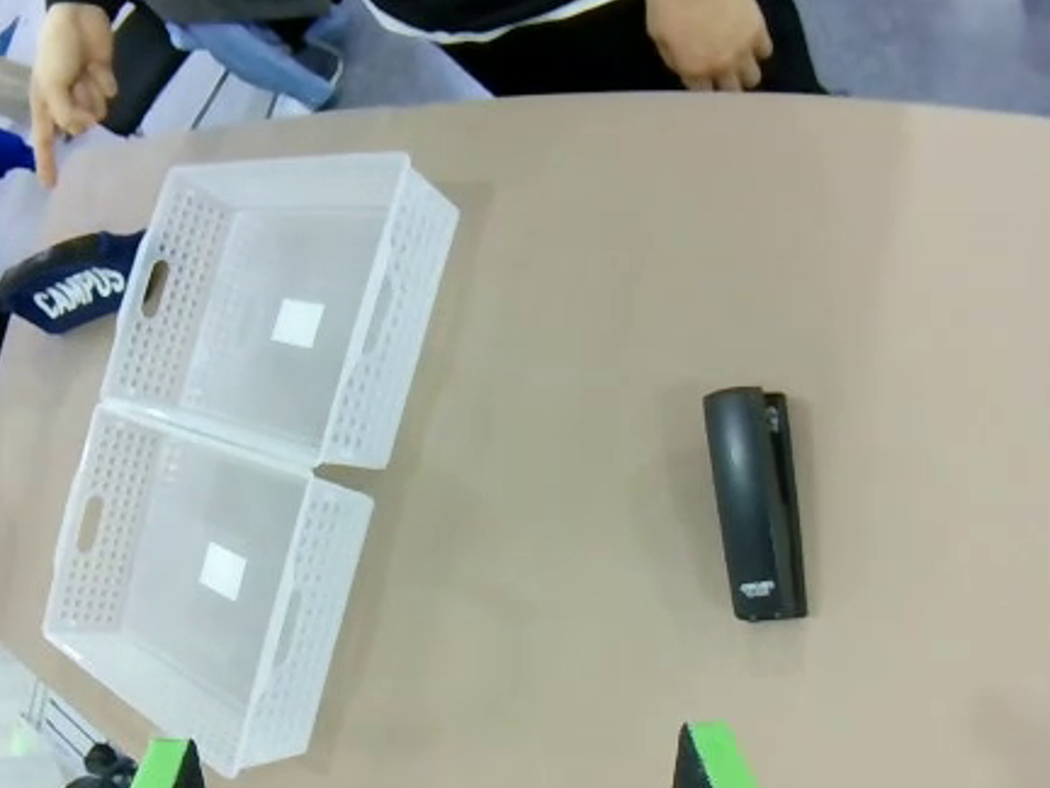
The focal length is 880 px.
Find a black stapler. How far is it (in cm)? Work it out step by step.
Location: (747, 417)
Endpoints: (743, 386), (769, 619)
Apparent span = sqrt((769 - 743)^2 + (619 - 386)^2) = 234 px
Actual span ≈ 11.4 cm
Depth = focal length * actual span / apparent span = 880 * 11.4 / 234 = 42.9 cm
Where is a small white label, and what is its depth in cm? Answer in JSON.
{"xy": [297, 319], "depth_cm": 69.0}
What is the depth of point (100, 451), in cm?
73.6
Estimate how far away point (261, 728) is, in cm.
56.8
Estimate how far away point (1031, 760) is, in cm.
33.9
